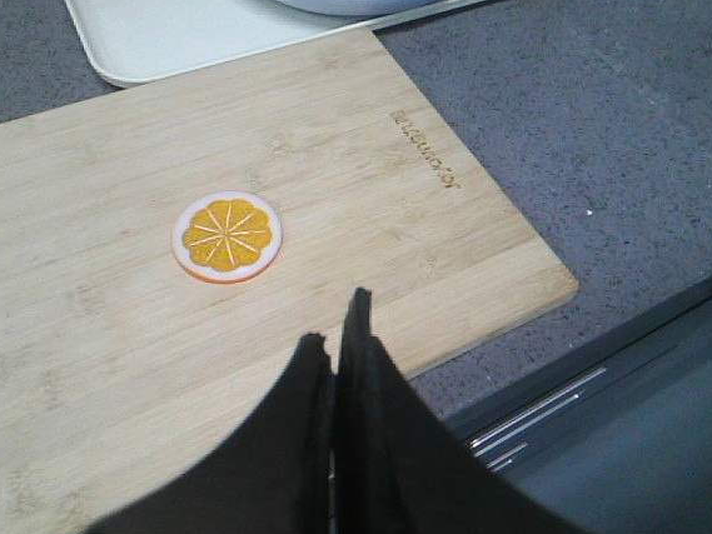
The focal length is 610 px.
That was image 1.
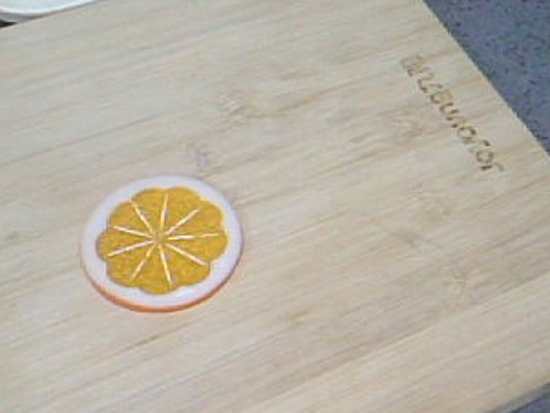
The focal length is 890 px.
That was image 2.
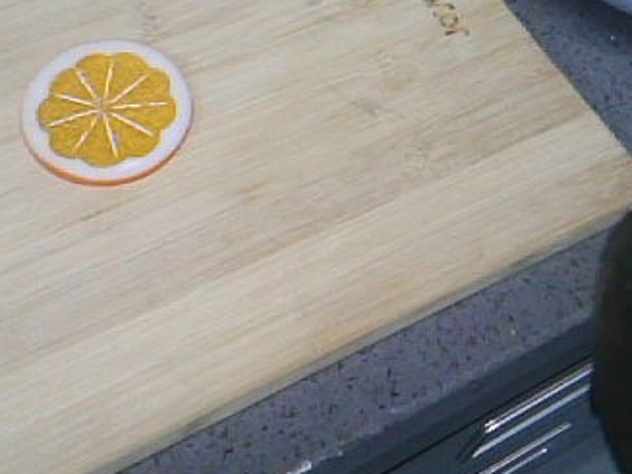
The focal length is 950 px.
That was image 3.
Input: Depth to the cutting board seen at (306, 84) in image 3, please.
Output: The distance between the camera and the cutting board seen at (306, 84) in image 3 comes out to 33.5 centimetres.
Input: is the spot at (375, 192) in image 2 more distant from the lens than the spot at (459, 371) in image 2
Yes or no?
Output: yes
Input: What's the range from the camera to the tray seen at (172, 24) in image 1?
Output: The estimated depth of the tray seen at (172, 24) in image 1 from the camera is 43.8 centimetres.
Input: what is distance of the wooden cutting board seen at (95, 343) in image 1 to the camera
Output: Seen from the camera, the wooden cutting board seen at (95, 343) in image 1 lies at a depth of 28.8 centimetres.
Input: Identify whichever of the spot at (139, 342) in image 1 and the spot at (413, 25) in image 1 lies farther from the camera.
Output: Of the spot at (139, 342) in image 1 and the spot at (413, 25) in image 1, the one sitting further away is the spot at (413, 25) in image 1.
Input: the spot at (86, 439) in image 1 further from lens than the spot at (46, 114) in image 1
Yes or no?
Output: no
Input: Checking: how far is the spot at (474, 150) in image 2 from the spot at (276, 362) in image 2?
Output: As the crow flies, the spot at (474, 150) in image 2 to the spot at (276, 362) in image 2 is 12.3 centimetres.
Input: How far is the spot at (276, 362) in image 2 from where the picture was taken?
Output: In camera coordinates, the spot at (276, 362) in image 2 has a depth of 30.3 centimetres.
